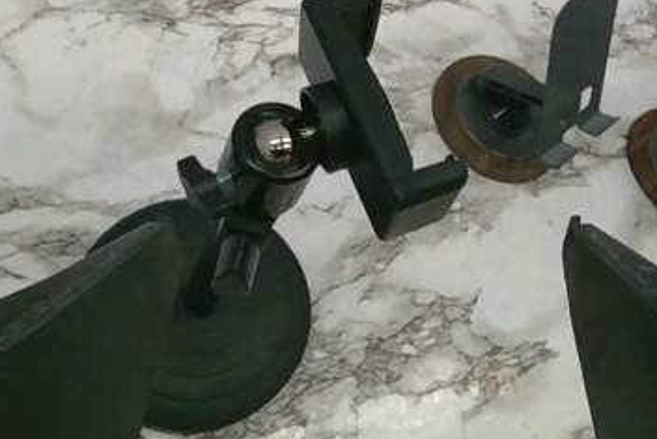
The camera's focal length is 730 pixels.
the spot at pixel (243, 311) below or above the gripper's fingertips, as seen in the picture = below
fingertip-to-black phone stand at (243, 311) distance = 21.5 cm
